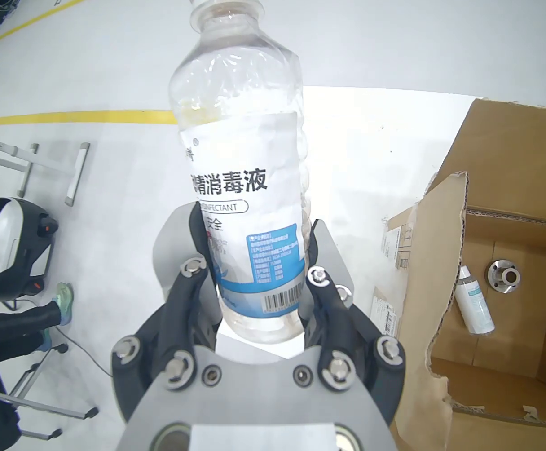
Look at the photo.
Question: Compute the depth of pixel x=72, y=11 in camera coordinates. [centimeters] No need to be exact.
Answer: 182 centimeters

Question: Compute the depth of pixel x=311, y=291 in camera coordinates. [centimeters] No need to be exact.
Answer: 9 centimeters

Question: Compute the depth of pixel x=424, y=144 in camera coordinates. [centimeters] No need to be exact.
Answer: 43 centimeters

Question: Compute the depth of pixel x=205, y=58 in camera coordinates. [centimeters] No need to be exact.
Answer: 8 centimeters

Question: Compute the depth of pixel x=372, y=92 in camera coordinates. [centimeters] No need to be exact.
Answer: 47 centimeters

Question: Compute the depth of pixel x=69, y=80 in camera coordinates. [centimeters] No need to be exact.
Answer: 166 centimeters

